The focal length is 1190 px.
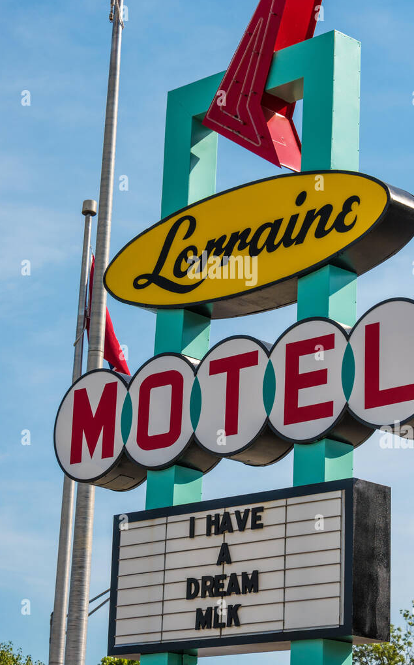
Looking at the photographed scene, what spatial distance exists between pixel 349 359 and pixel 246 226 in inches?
98.3

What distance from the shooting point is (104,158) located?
20.4 m

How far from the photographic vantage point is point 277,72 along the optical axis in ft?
46.4

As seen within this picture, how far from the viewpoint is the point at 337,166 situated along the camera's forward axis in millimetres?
13077

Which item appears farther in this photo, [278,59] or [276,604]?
[278,59]

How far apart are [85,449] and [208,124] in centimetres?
431

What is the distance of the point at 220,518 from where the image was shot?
42.3 feet

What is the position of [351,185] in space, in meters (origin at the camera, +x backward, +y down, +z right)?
(-12.55, -1.56, 1.53)

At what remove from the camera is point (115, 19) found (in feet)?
70.0

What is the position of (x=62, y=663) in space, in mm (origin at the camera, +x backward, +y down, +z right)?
(-22548, 6200, -2703)

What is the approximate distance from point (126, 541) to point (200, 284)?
3.12 meters

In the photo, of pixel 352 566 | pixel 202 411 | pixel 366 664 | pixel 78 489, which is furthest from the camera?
pixel 366 664

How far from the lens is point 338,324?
1227 cm

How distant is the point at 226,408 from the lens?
43.2 ft

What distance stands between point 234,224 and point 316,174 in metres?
1.39

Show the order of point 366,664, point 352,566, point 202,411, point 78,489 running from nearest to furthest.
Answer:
point 352,566 < point 202,411 < point 78,489 < point 366,664

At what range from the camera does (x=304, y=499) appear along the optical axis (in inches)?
474

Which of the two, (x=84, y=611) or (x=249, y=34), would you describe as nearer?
(x=249, y=34)

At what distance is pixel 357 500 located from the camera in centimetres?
1162

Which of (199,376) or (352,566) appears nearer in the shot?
(352,566)

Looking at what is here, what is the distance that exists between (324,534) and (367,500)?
0.54 meters

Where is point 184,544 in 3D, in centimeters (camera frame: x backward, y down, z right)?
(-1318, 233, -25)

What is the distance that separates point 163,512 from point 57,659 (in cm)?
987
